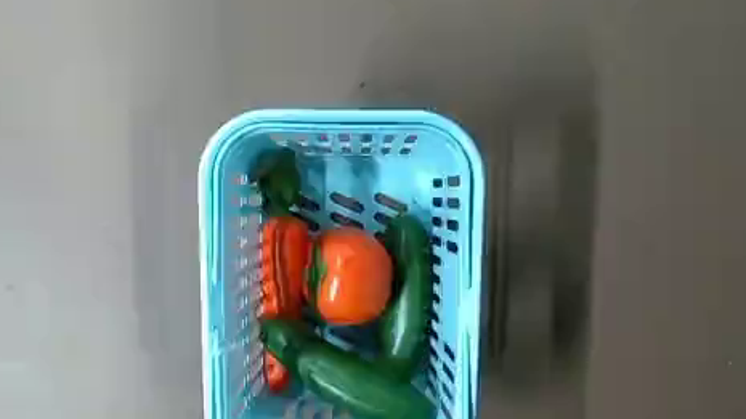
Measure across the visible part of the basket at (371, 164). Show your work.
Physical size ≈ 19.6 cm
Opposite edges: (202, 300), (480, 300)
Size in the image = 480 - 202 = 278 px
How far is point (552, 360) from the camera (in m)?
0.60
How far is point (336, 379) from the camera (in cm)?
51.3
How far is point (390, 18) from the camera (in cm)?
55.6
